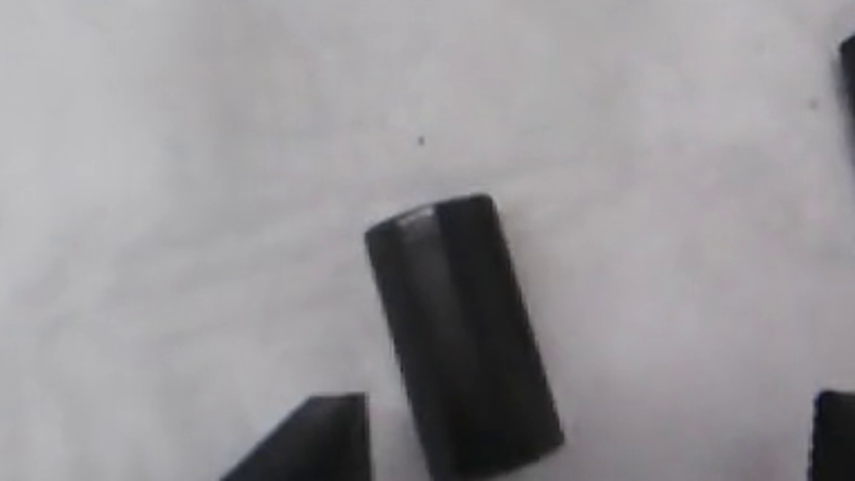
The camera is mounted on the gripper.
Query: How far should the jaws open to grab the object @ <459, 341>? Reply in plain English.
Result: For the object @ <459, 341>, the width is 1.8 cm.
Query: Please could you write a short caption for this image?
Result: A gripper's view of a dark cylindrical piece on a pale surface.
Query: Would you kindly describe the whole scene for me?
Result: A plain, pale grey-white surface fills most of the slightly blurry view, with a dark, cylinder-like object lying on it at a tilt. Dark gripper fingers show at the bottom edge, and part of another dark item is cut off at the right edge.
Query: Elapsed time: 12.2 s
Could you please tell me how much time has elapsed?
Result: The elapsed time is 12.2 s.
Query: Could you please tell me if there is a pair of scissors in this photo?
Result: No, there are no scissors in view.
